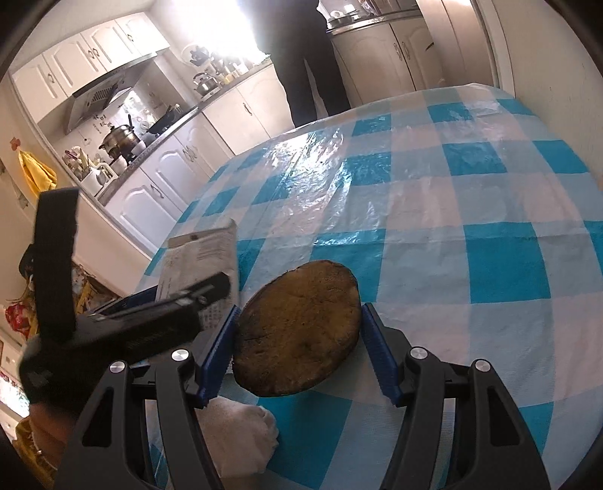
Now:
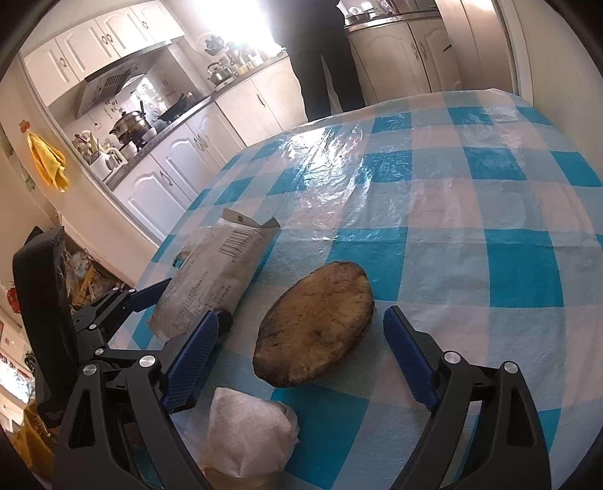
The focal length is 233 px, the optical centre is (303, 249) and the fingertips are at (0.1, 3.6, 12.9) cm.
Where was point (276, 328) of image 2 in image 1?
[258, 329]
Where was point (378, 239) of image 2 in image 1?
[356, 242]
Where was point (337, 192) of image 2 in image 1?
[318, 198]
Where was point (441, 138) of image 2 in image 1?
[421, 138]
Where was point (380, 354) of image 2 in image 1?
[363, 356]
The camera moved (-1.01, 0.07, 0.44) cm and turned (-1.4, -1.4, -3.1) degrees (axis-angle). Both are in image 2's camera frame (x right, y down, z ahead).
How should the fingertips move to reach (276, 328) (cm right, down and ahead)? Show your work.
Same point in image 1: (258, 329)
Lens distortion: too large to triangulate
Depth by eye ≈ 11.9 cm
Right of the camera ≈ -1.4 cm
Down from the camera ≈ 4.2 cm
Offset = (right, down, depth) - fingertips = (-1.4, 4.2, 11.9) - (0.1, 3.6, 12.9) = (-1.5, 0.6, -1.0) cm
Between the fingers? yes
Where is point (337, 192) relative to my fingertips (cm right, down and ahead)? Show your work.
Same point in image 1: (318, 198)
Lens distortion: too large to triangulate
Depth by eye ≈ 22.0 cm
Right of the camera ≈ 3.3 cm
Down from the camera ≈ -5.6 cm
Offset = (right, down, depth) - fingertips = (3.3, -5.6, 22.0) - (0.1, 3.6, 12.9) = (3.2, -9.2, 9.1) cm
Between the fingers? no
